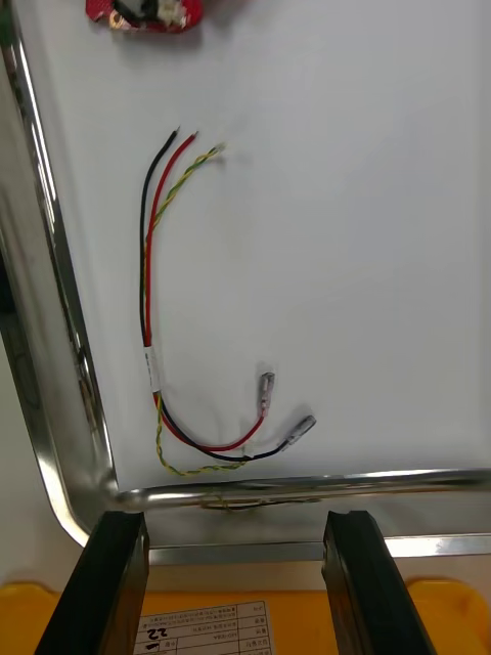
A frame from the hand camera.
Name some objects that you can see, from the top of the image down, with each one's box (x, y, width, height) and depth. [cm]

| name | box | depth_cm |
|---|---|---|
| metal tray | [0, 26, 491, 538] | 18.6 |
| wire harness | [139, 130, 177, 347] | 19.5 |

